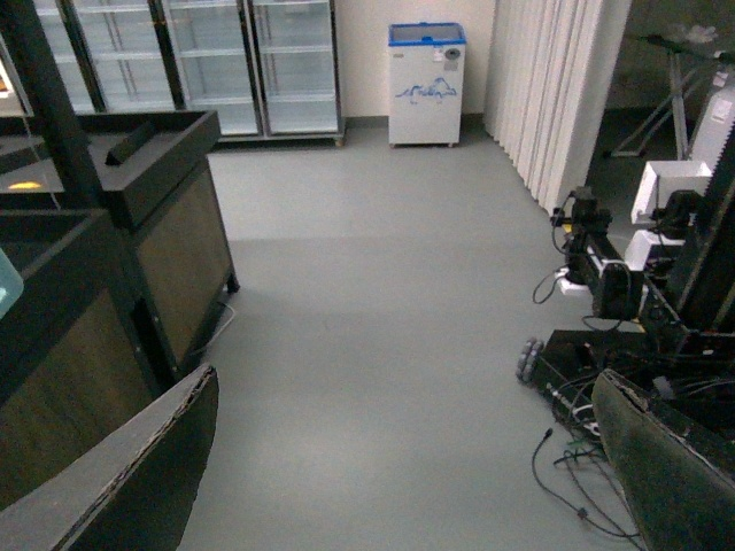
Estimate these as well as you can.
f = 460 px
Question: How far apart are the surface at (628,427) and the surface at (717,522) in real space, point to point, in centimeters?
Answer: ~2.0 cm.

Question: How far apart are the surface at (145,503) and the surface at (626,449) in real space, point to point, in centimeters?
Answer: ~8.8 cm.

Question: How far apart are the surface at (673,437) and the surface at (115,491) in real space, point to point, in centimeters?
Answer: ~9.0 cm.

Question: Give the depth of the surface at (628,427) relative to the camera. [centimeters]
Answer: ~8.8 cm.

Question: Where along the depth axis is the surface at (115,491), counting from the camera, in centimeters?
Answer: ~6.6 cm.

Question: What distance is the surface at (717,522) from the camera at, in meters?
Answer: ~0.070 m.

